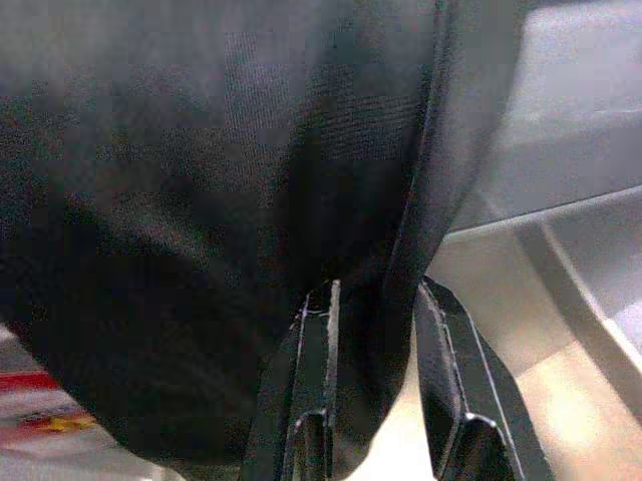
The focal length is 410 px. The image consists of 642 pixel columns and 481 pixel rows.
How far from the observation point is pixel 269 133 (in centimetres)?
8.3

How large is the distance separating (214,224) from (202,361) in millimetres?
45

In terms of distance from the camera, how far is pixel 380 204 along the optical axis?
0.318ft

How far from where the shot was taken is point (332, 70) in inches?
3.22

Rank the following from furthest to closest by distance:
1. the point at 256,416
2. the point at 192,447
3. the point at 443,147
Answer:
the point at 192,447 > the point at 443,147 > the point at 256,416

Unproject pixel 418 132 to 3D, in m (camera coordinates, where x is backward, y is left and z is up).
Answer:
(-0.090, -0.021, 0.024)

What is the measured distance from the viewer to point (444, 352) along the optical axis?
0.08m

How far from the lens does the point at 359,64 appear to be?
0.271ft

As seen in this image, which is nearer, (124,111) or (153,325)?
(124,111)

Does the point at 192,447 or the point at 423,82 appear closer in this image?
the point at 423,82

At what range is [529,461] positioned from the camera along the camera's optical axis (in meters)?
0.06

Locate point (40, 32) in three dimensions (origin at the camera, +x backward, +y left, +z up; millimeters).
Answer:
(-70, 49, 36)

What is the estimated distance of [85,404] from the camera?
0.365ft

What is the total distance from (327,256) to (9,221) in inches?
2.63

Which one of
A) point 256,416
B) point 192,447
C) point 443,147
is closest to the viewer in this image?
point 256,416

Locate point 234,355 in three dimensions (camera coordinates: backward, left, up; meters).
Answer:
(-0.115, 0.025, -0.033)

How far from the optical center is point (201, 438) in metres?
0.14

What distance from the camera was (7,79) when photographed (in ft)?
0.24

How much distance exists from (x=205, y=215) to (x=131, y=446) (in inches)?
3.62

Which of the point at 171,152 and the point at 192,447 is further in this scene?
the point at 192,447

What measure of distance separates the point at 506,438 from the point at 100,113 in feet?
0.30
